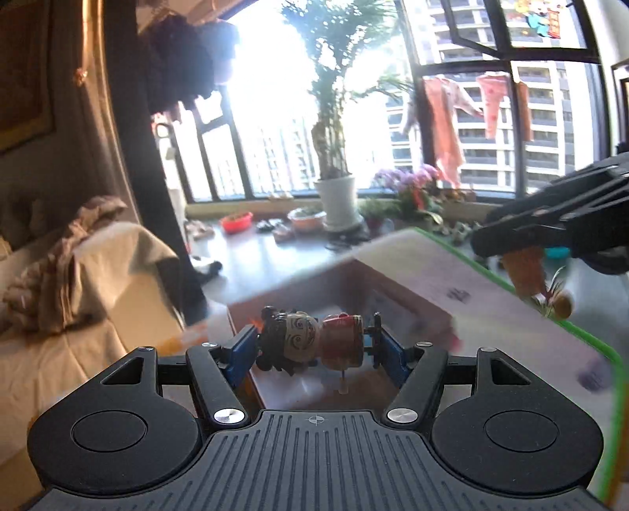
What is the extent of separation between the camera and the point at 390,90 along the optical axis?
1796mm

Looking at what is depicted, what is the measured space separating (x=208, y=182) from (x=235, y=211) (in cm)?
70.8

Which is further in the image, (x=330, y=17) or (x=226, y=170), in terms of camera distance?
(x=226, y=170)

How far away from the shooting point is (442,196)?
6.199 ft

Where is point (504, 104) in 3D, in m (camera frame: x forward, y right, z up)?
(1.432, 1.246, 1.019)

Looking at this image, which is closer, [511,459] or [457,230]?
[511,459]

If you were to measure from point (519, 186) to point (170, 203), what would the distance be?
2129 millimetres

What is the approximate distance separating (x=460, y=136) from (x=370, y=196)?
811 millimetres

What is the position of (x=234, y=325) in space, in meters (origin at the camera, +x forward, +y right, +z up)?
(0.354, -0.101, -0.082)

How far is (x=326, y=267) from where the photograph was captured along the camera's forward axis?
0.411 m

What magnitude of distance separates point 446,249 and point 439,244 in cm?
2.1

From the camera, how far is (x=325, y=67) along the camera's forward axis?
5.877 feet

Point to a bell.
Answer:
[563, 307]

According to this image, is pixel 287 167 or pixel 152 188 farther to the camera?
pixel 287 167

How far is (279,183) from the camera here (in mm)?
2952

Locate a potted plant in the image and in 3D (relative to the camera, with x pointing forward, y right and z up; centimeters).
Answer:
[337, 196], at (203.7, 16.2, 44.8)

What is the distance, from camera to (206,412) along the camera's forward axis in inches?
2.40

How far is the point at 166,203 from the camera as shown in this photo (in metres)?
1.329

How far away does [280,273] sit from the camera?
1.836 m
